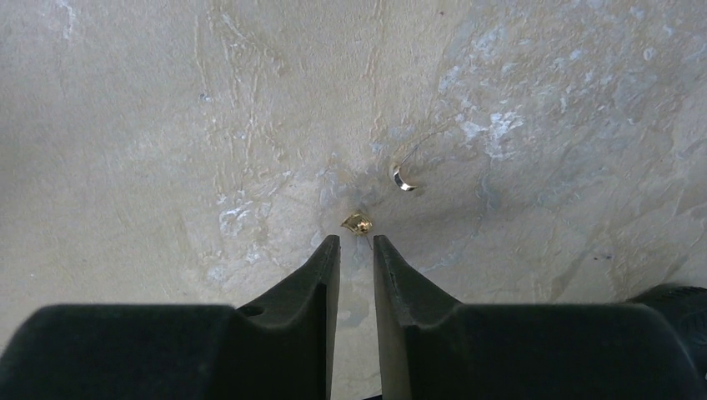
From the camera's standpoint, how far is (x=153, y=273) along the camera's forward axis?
0.175 meters

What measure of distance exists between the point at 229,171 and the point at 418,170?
3.16 inches

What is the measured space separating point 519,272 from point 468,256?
2.6 cm

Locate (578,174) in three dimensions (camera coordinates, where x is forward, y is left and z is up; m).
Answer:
(0.151, -0.091, 0.013)

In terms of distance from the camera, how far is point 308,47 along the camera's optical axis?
5.31 inches

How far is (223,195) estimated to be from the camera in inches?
6.23

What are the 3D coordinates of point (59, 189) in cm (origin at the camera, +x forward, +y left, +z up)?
(15.9, 13.4, 0.7)

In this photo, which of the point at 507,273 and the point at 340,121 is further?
the point at 507,273

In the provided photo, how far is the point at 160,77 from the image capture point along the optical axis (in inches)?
5.51

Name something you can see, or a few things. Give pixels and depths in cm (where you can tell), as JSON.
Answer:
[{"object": "silvery wire hoop", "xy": [401, 179]}, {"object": "mottled table", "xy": [125, 125], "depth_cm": 14.8}]

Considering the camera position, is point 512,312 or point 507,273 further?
point 507,273

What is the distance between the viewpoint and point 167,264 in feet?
0.566

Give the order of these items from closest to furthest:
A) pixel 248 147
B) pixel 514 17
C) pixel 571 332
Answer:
1. pixel 571 332
2. pixel 514 17
3. pixel 248 147

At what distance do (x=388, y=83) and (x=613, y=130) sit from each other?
9.2 centimetres

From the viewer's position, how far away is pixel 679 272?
16.7cm

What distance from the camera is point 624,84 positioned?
0.137 metres

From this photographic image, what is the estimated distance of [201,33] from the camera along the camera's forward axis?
0.134m

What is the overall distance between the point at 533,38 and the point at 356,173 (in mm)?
84
